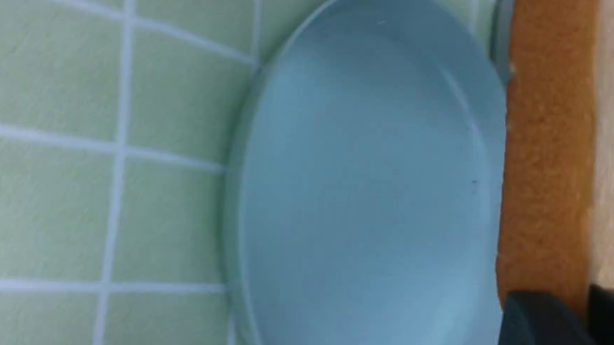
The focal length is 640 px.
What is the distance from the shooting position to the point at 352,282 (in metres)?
0.263

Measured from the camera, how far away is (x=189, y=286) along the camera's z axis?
20.2cm

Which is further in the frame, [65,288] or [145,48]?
[145,48]

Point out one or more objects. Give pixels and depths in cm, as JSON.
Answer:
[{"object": "plate", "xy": [371, 201], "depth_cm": 27.4}, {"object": "toast", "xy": [603, 132], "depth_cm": 12.4}]

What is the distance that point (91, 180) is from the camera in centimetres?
17.9

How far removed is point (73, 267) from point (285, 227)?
8.2 centimetres

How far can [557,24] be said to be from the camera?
126 millimetres

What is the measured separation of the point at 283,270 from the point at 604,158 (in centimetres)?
13.4

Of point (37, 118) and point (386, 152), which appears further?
point (386, 152)

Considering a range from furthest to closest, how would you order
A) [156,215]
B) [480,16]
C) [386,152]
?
[480,16] → [386,152] → [156,215]

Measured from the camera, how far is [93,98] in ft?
0.595

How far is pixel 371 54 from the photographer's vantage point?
274mm

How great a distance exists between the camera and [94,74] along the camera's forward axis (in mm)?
182

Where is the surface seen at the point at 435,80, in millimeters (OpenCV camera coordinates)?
(61, -44, 303)

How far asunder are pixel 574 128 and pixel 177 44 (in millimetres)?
128

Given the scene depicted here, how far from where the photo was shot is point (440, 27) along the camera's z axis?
0.281 metres

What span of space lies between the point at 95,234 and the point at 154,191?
0.023 metres

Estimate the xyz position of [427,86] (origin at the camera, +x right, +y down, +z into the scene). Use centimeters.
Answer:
(5.8, -4.1, 30.3)
